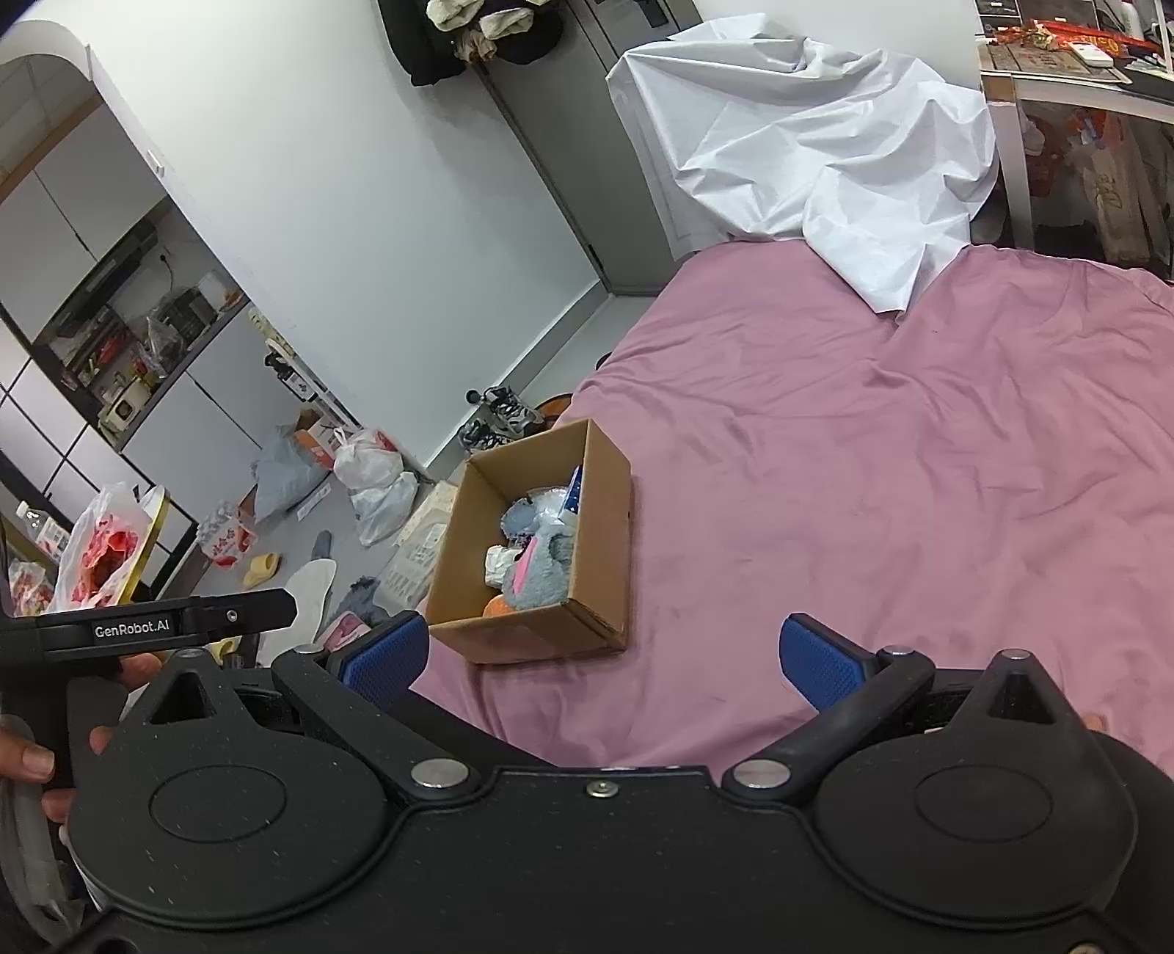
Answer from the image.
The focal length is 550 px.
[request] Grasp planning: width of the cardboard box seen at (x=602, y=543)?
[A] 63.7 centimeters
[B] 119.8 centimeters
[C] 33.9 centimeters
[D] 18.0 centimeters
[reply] [D]
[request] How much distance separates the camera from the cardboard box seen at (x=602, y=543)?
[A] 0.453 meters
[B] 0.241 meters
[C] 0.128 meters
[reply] [A]
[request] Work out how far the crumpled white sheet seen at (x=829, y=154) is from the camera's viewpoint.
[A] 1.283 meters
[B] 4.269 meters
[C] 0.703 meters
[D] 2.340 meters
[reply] [C]
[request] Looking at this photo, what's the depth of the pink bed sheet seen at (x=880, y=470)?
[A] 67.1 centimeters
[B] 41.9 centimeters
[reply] [B]
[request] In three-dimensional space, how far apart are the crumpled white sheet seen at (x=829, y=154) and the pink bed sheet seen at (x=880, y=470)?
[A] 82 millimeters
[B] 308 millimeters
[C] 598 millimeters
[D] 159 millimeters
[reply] [C]
